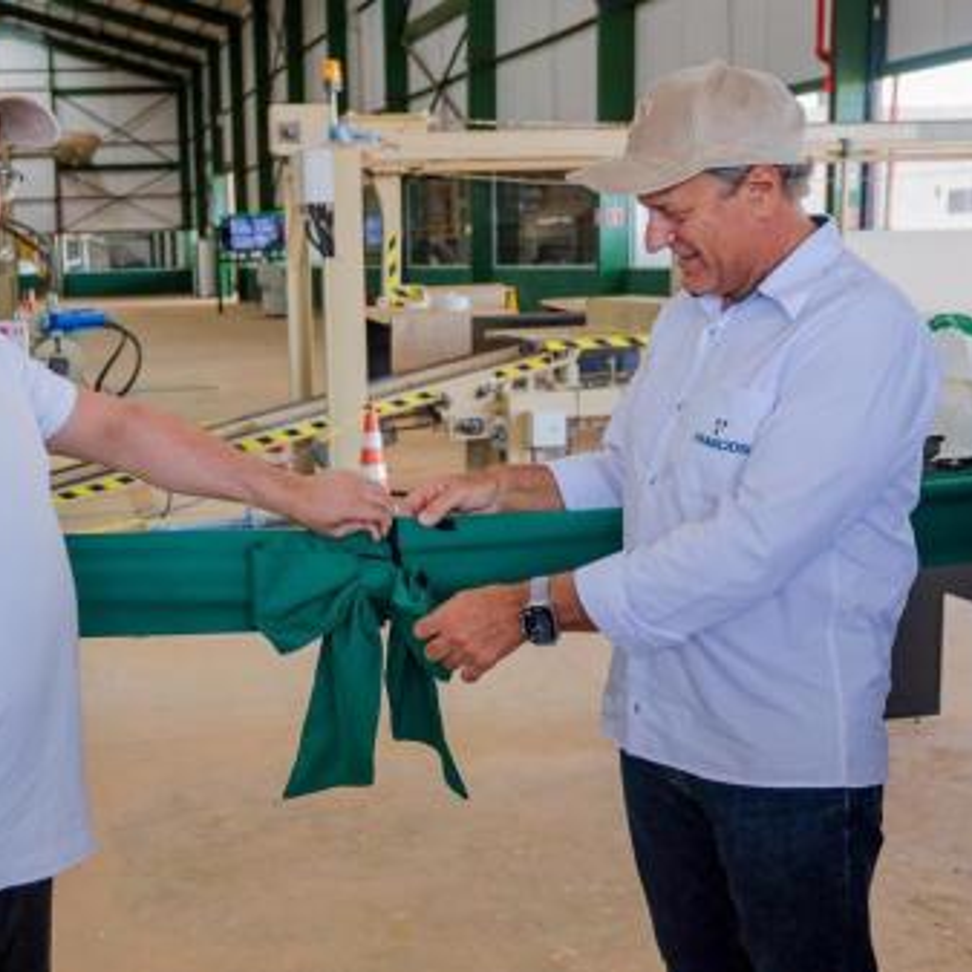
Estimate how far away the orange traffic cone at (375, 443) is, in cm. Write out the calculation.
Endpoints: (368, 404), (375, 482)
Real size ~ 30.0 cm
Size in pixels = sqrt((375 - 368)**2 + (482 - 404)**2) = 78 px
Focal length ~ 1390 px
Depth = focal length * real size / size in pixels = 1390 * 30.0 / 78 = 534.6 cm
